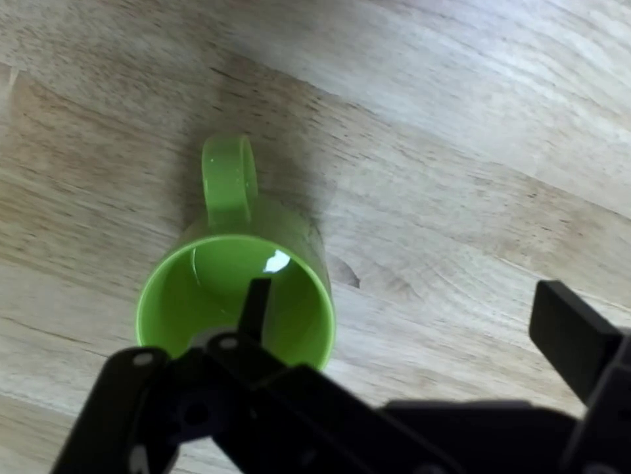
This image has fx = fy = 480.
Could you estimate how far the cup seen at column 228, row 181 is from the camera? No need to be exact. 20 centimetres
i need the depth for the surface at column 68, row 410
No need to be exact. 32 centimetres
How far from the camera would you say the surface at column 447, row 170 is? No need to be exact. 28 centimetres
